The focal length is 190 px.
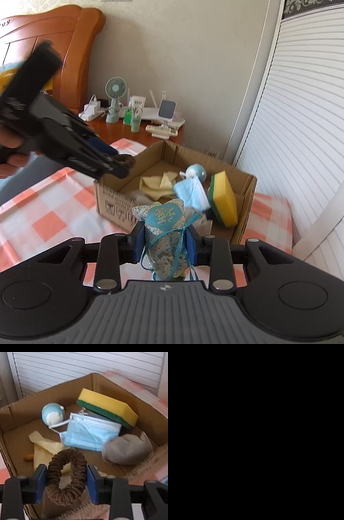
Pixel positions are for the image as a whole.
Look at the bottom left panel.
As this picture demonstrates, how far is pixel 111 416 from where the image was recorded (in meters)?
0.299

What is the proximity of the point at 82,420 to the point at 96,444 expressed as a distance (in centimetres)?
4.6

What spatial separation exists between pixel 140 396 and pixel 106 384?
4.87 inches

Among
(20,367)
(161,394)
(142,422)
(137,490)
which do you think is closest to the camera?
(137,490)

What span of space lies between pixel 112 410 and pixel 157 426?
91mm

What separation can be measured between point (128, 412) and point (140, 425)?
0.069m

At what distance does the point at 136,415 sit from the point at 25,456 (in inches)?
8.36

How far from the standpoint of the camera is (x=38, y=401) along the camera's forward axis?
1.225 ft

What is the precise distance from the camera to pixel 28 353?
2.467 ft

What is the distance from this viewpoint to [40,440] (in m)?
0.320

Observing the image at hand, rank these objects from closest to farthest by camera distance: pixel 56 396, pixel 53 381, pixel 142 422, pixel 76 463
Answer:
pixel 76 463, pixel 142 422, pixel 56 396, pixel 53 381

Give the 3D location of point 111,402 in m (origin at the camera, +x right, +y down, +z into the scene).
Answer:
(0.045, -0.055, 0.304)

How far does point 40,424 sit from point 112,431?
0.164m

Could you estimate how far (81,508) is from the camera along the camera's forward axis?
0.630 feet

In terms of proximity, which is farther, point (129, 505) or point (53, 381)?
point (53, 381)

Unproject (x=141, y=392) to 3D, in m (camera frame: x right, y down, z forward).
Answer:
(0.159, -0.118, 0.482)

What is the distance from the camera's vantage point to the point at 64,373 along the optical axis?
70.6 centimetres

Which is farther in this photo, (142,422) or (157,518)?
(142,422)

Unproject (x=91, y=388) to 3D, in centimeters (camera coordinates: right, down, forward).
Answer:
(1.9, -11.3, 43.9)

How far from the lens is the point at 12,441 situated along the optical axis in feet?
1.149

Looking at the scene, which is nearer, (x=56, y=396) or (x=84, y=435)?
(x=84, y=435)

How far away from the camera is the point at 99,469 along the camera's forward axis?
299mm

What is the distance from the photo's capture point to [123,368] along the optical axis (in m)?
0.538
